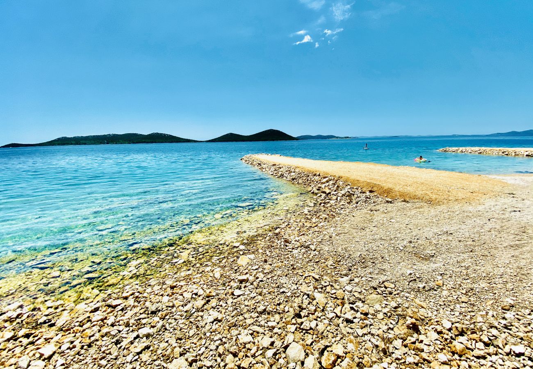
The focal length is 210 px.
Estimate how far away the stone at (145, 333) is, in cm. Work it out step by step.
Edges: (137, 333), (153, 331)
Actual size ≈ 33.2 cm
Size in pixels = √((153 - 137)² + (333 - 331)²) = 16 px
Depth = focal length × actual size / size in pixels = 210 × 33.2 / 16 = 435.8 cm
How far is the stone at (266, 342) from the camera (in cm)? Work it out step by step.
Edges: (259, 342), (274, 342)
Actual size ≈ 29.1 cm
Size in pixels = 274 - 259 = 15 px
Depth = focal length × actual size / size in pixels = 210 × 29.1 / 15 = 407.4 cm
